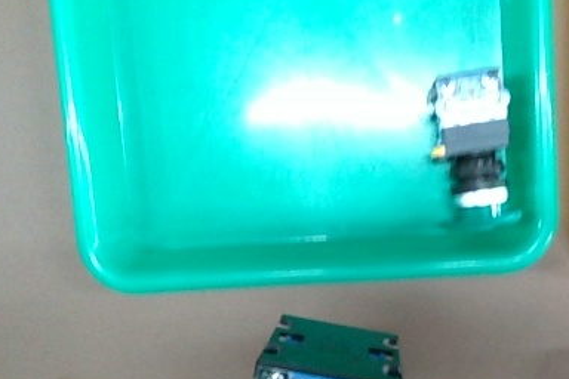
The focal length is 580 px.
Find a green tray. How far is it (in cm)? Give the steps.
Pixel: (258, 30)
Edge pixels: (61, 84), (551, 70)
Apparent size = sqrt((551 - 61)^2 + (84 - 70)^2) = 490 px
True size: about 24.9 cm
Depth = focal length * true size / apparent size = 580 * 24.9 / 490 = 29.5 cm
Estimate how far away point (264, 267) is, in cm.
30.5
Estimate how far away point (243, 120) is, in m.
0.315
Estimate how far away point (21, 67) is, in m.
0.317
